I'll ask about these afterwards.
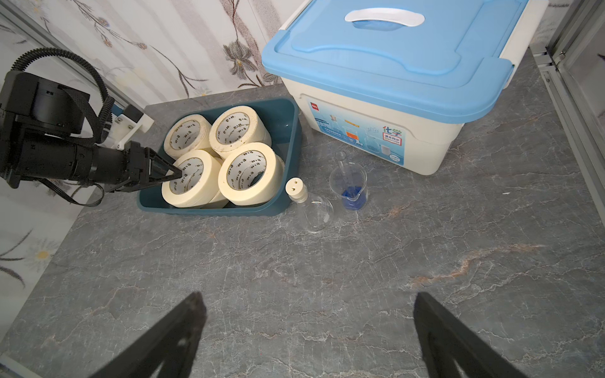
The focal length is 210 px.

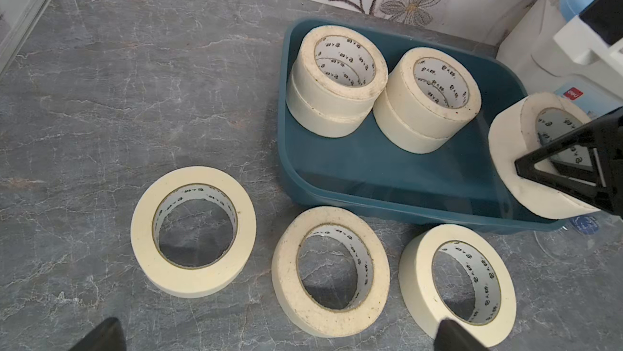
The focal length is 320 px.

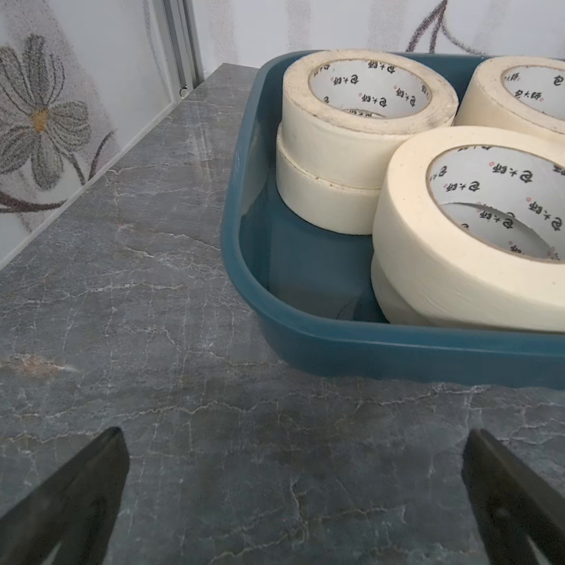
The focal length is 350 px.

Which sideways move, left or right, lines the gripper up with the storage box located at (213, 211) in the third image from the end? Left.
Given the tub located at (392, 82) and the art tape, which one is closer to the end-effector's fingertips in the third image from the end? The tub.
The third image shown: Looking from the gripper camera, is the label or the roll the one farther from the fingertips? The roll.
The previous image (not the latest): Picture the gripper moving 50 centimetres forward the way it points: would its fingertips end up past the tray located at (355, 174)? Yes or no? Yes.
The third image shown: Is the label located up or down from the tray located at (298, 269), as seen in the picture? Up.
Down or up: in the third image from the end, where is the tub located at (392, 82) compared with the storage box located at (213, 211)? Up.
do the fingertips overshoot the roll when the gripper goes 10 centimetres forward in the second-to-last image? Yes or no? No.
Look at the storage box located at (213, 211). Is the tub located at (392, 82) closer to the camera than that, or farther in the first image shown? Closer.
